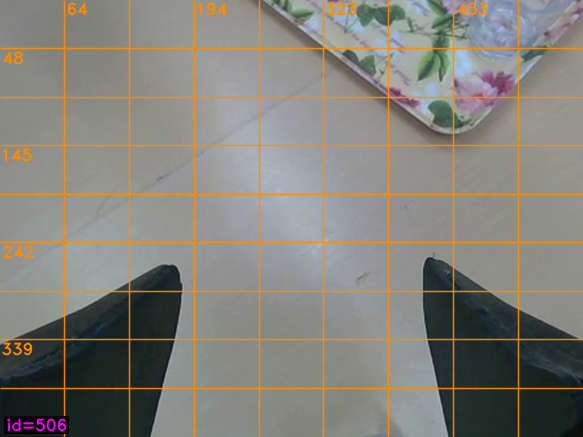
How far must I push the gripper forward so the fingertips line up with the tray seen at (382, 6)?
28.9 centimeters along the approach axis.
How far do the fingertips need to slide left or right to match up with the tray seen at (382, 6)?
5.5 centimeters to the right.
